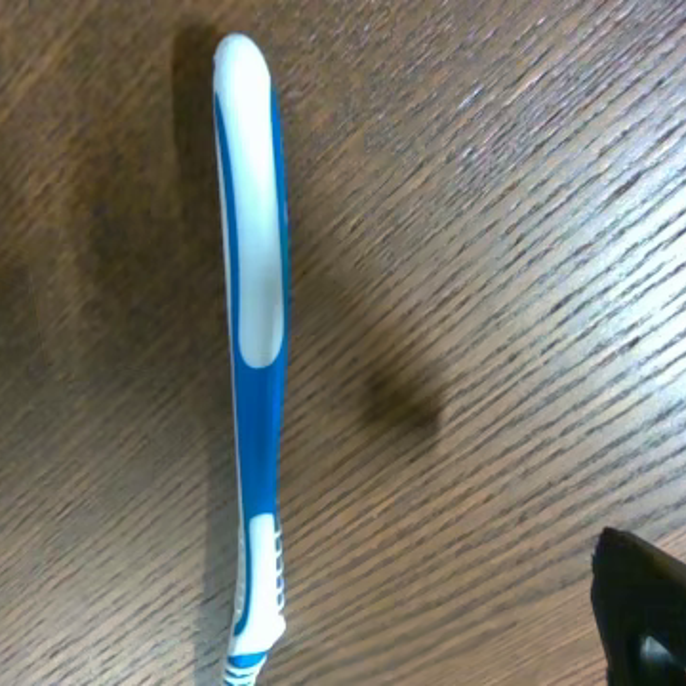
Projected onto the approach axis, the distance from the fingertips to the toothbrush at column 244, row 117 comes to 2 cm.
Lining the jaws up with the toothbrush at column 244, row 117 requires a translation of 0 cm left and 6 cm up.
